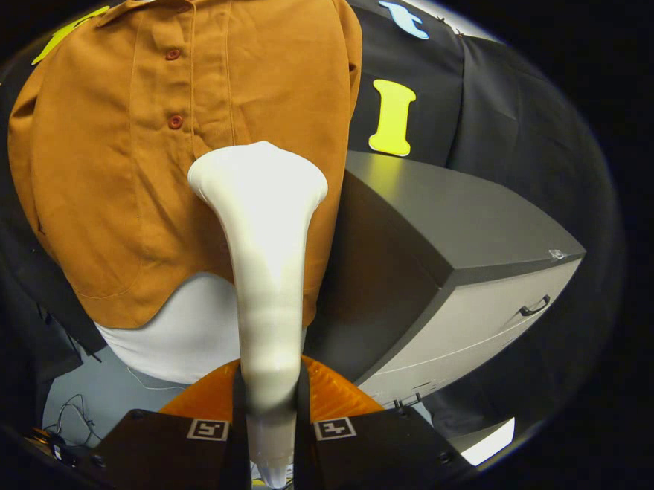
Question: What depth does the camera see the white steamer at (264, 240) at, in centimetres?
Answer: 11.7

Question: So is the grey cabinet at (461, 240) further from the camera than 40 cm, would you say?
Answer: No.

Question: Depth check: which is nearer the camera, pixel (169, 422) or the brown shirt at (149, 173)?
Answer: pixel (169, 422)

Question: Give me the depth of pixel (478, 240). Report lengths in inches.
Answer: 6.3

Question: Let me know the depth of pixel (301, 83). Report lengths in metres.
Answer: 0.186

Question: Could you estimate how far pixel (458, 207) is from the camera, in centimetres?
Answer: 21.5

